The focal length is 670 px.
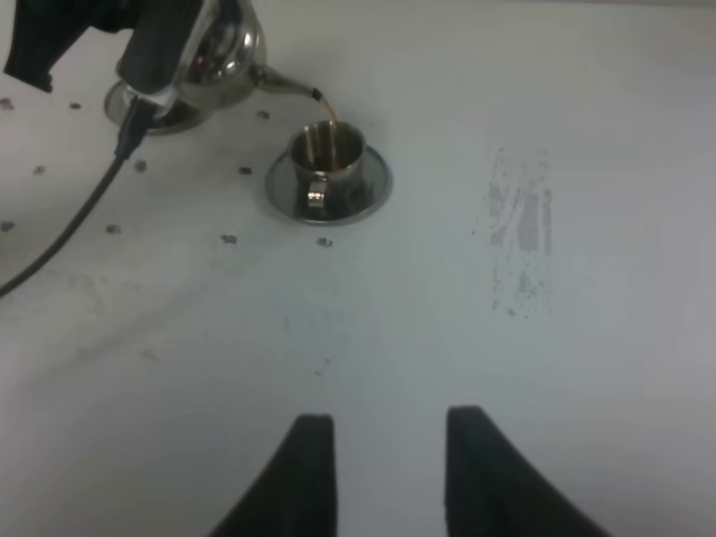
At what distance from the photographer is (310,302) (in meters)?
0.452

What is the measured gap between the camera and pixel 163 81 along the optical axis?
0.353m

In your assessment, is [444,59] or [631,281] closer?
[631,281]

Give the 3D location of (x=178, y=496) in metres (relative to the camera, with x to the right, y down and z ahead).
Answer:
(-0.096, 0.121, 0.370)

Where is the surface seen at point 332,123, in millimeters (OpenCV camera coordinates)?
(-17, -113, 510)

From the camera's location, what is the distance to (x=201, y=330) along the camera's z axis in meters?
0.441

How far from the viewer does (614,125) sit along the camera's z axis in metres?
0.558

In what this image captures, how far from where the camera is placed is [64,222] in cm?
51.1

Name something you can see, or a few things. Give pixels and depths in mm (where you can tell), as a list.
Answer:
- steel teacup (327, 151): 512 mm
- stainless steel teapot (225, 46): 399 mm
- thin spout (293, 85)

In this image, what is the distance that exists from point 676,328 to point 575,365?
0.236 ft

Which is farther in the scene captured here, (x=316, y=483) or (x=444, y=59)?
(x=444, y=59)

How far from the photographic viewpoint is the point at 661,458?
0.373m

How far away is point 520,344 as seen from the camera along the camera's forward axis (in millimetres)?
425

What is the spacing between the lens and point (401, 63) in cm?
63.0

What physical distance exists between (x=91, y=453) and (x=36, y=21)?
0.777 feet

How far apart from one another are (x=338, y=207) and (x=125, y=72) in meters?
0.186

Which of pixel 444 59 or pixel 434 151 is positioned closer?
pixel 434 151

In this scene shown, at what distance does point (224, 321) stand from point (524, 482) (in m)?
0.371
